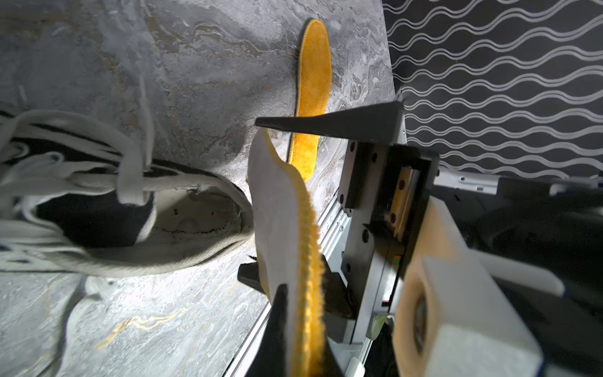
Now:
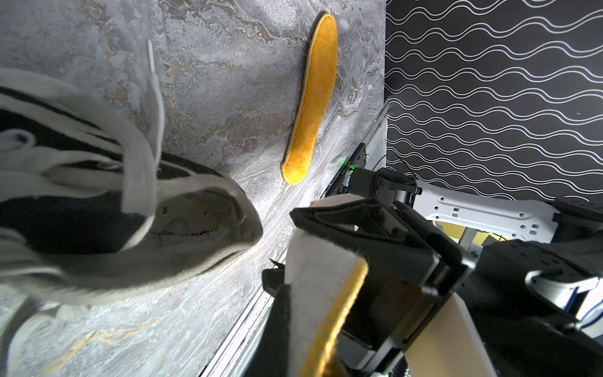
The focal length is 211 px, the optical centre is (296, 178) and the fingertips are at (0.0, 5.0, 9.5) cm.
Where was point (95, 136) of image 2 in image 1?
[105, 151]
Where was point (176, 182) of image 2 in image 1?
[163, 179]
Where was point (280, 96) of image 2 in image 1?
[275, 103]
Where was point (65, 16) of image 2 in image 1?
[87, 68]
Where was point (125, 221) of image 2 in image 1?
[134, 216]
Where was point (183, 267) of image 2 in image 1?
[188, 255]
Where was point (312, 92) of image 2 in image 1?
[308, 94]
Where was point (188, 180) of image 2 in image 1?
[175, 178]
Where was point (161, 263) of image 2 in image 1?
[174, 255]
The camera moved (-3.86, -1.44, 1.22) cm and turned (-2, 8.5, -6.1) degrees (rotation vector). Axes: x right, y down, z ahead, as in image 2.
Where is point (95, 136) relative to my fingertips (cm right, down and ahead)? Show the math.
In image 1: (105, 151)
Lens distortion: small
Without the rotation = (105, 151) rotated by (2, -8.5, 6.1) degrees = (42, 113)
Parallax in x = 42 - 95 = -53 px
Pixels from centre = 42 - 296 = -254 px
Depth = (focal length · move right - pixels from centre · move ahead) / parallax = (211 · (-3.86) - (-254) · 1.22) / (-53) = (-814.46 - (-309.88)) / (-53) = -504.58 / (-53) = 9.5 cm
Right of the camera = (x - centre x) · depth / focal length = (95 - 296) · 9.5 / 211 = -9.0 cm
Down from the camera = (y - centre y) · depth / focal length = (136 - 178) · 9.5 / 211 = -1.9 cm
Offset = (right, down, depth) - fingertips = (-9.0, -1.9, 9.5) - (0.0, 5.0, 9.5) = (-9.0, -6.9, 0.0) cm
Between the fingers? no
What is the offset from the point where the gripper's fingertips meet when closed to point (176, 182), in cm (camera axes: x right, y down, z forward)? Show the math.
In image 1: (163, 179)
Lens distortion: small
Without the rotation = (163, 179) rotated by (2, -8.5, 6.1) degrees = (115, 154)
Parallax in x = 115 - 176 = -61 px
Pixels from centre = 115 - 296 = -181 px
Depth = (focal length · move right - pixels from centre · move ahead) / parallax = (211 · (-3.86) - (-181) · 1.22) / (-61) = (-814.46 - (-220.82)) / (-61) = -593.64 / (-61) = 9.7 cm
Right of the camera = (x - centre x) · depth / focal length = (176 - 296) · 9.7 / 211 = -5.5 cm
Down from the camera = (y - centre y) · depth / focal length = (182 - 178) · 9.7 / 211 = 0.2 cm
Offset = (right, down, depth) - fingertips = (-5.5, 0.2, 9.7) - (0.0, 5.0, 9.5) = (-5.5, -4.8, 0.2) cm
Between the fingers? no
